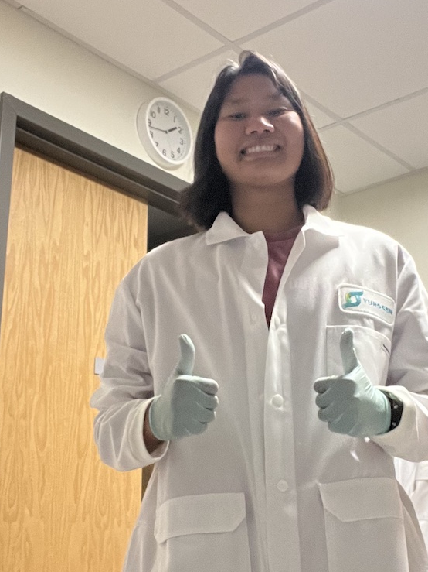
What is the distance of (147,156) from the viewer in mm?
2781

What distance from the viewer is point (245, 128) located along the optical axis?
1280 mm

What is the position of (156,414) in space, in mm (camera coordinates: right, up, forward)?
(-71, -159, 1032)

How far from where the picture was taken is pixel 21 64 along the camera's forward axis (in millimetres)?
2446

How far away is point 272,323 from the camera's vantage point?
43.6 inches

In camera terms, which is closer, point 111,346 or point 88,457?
point 111,346

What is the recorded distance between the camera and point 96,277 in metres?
2.60

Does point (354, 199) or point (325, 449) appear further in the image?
point (354, 199)

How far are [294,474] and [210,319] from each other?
26 cm

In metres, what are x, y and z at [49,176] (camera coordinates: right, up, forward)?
(-0.50, 0.33, 2.56)

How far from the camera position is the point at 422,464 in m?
2.84

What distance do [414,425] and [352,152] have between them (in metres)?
2.40

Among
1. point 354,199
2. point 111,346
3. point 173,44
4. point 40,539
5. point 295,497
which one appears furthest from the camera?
point 354,199

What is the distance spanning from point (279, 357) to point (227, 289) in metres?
0.14

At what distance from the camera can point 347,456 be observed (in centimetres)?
103

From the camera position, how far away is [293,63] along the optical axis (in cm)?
275

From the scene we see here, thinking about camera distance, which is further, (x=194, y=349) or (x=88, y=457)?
(x=88, y=457)

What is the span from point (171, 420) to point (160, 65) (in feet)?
6.44

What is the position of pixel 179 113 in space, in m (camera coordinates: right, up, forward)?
(-0.12, 0.60, 2.95)

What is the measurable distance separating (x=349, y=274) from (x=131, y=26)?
1.64 meters

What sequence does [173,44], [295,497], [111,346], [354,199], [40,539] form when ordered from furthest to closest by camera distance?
[354,199] → [173,44] → [40,539] → [111,346] → [295,497]

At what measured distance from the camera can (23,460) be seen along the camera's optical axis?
224 cm

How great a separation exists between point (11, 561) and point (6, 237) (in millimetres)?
848
